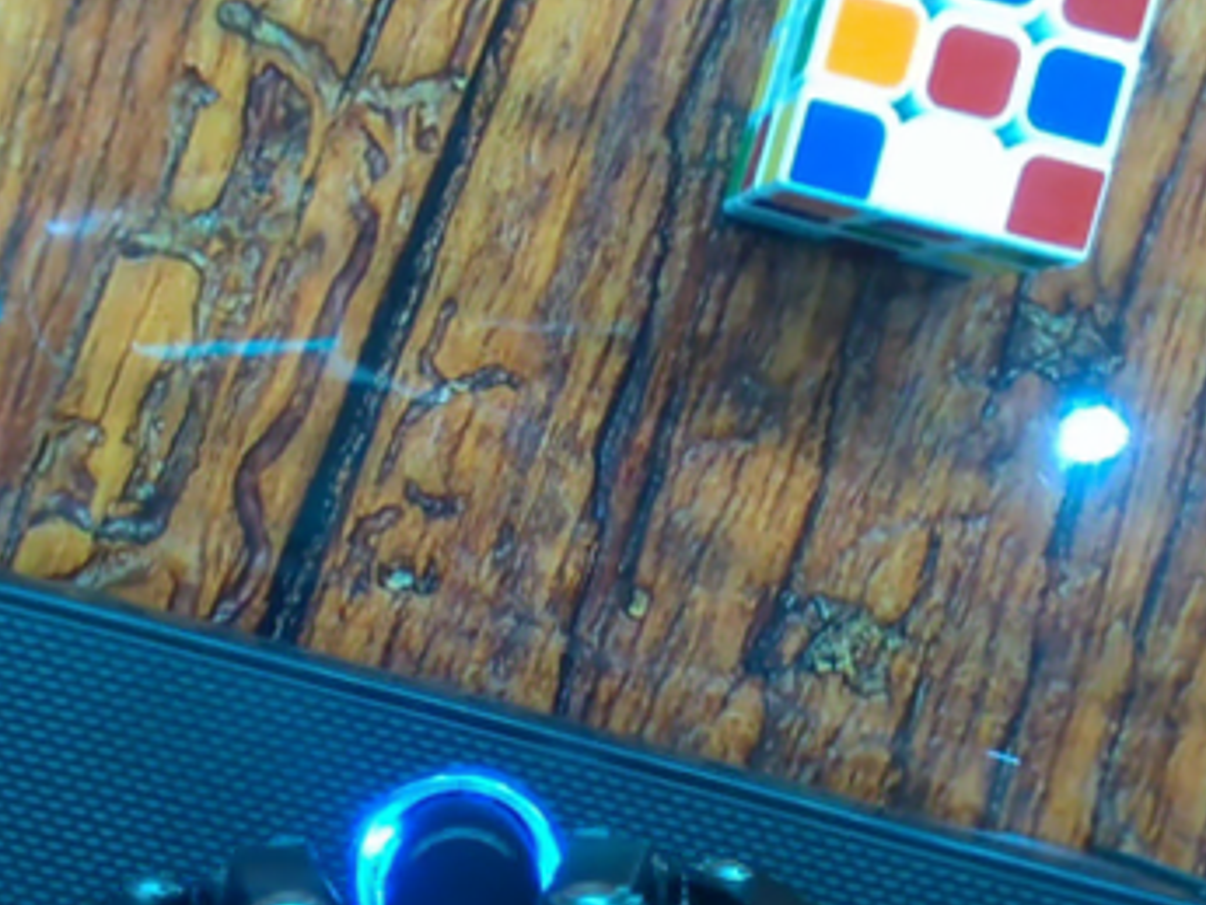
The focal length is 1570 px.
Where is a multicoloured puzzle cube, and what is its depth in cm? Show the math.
Location: (966, 12)
Edge pixels: (773, 37), (1120, 131)
Size in the image = sqrt((1120 - 773)^2 + (131 - 37)^2) = 360 px
Actual size: about 6.4 cm
Distance from the camera = focal length * actual size / size in the image = 1570 * 6.4 / 360 = 27.9 cm
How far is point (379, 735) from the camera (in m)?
0.276
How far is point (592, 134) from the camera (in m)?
0.329
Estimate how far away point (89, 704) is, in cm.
27.4
